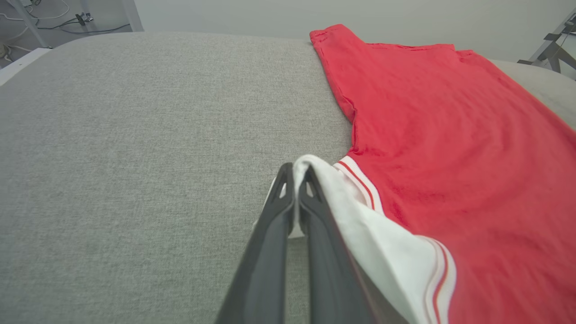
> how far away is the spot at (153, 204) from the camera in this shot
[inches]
6.1 inches.
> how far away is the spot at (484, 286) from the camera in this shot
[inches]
5.5 inches.
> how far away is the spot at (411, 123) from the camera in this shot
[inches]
9.4 inches.
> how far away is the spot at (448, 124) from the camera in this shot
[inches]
9.6 inches.
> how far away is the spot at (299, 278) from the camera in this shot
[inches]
5.5 inches.
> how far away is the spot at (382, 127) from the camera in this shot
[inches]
8.9 inches.
